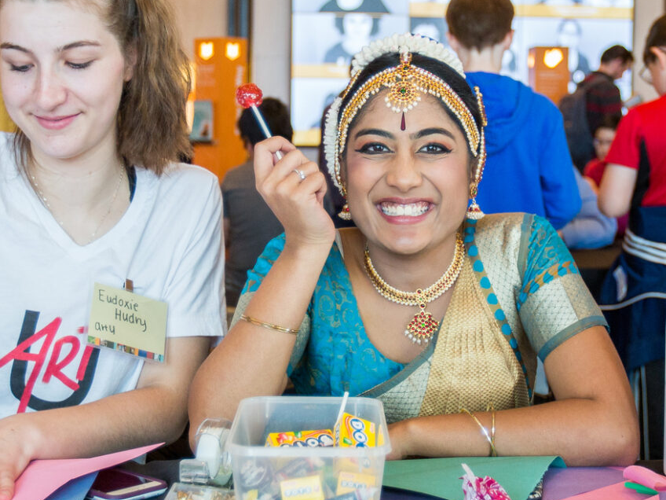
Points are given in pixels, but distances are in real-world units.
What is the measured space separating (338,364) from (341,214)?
26 centimetres

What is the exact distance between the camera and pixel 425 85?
1488 mm

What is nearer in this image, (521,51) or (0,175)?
(0,175)

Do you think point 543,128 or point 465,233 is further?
point 543,128

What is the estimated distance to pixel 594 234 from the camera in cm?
359

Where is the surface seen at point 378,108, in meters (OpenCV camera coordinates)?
(0.08, -0.23, 1.50)

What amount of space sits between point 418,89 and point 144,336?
0.58m

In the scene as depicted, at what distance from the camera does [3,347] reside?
1.50 meters

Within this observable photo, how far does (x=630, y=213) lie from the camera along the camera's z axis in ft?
11.2

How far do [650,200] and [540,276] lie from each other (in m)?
1.99

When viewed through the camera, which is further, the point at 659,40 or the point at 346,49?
the point at 346,49

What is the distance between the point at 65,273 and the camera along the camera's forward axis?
4.94 ft

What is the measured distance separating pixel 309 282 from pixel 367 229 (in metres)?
0.15

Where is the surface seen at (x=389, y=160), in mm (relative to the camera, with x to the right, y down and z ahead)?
(93, -145, 1479)

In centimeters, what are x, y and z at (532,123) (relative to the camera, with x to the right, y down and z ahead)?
(62, -40, 282)

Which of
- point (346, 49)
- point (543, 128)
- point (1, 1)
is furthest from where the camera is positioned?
point (346, 49)

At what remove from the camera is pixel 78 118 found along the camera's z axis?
149 cm

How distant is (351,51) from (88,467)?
18.3 ft

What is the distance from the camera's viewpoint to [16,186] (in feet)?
5.10

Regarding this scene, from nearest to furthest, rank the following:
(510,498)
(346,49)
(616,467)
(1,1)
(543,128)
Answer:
(510,498)
(616,467)
(1,1)
(543,128)
(346,49)

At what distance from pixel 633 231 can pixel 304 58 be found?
141 inches

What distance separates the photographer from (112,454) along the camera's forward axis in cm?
118

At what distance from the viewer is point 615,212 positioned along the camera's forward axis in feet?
10.9
